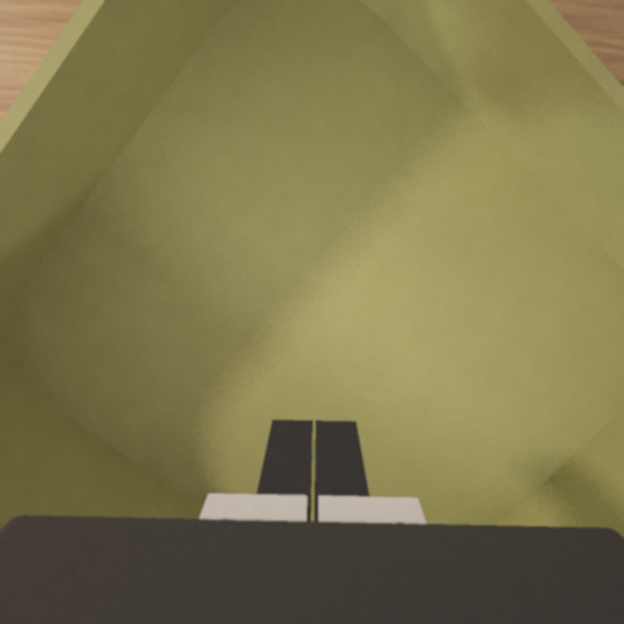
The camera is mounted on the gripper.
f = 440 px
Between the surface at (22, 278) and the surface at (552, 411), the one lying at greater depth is the surface at (552, 411).
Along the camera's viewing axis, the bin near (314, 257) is 228 millimetres out.
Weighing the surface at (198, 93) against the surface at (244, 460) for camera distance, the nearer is the surface at (198, 93).
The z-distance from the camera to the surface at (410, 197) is 223 millimetres.
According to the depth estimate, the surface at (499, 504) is 269 millimetres from the camera.
